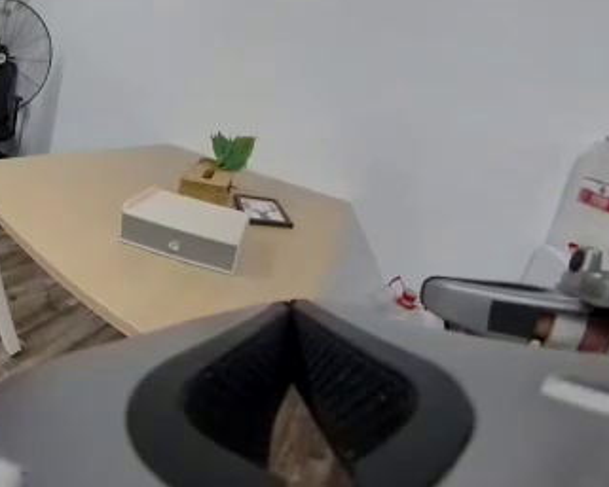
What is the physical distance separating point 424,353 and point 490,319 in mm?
121

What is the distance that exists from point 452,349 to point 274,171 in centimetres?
126.9

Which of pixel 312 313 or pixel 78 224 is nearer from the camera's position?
pixel 312 313

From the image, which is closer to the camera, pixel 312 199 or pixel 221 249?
pixel 221 249

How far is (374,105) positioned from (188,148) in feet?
3.116

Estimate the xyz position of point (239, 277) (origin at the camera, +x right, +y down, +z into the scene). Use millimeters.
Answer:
(-123, 69, 557)

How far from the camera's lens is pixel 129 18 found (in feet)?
3.769

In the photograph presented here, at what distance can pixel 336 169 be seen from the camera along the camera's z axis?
1210mm

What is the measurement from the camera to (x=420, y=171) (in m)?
1.132

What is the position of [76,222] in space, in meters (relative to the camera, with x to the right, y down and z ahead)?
(-0.483, -0.020, 0.511)

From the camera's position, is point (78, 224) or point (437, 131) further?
point (437, 131)

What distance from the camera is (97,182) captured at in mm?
699

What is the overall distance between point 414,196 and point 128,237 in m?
1.067

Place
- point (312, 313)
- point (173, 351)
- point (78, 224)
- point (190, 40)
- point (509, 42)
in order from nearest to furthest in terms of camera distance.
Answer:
point (173, 351) < point (312, 313) < point (78, 224) < point (509, 42) < point (190, 40)

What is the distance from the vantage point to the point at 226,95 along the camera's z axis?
1194 mm

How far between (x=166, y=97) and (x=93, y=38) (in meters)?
0.827

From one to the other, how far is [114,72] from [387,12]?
1.586 meters

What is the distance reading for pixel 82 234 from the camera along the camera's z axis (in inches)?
19.20

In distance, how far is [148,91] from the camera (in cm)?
128.7

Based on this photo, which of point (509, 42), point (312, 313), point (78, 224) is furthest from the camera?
point (509, 42)

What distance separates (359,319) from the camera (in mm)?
104

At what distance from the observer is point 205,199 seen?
2.342 ft

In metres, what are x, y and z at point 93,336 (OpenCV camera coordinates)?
(-0.905, 0.461, 1.104)
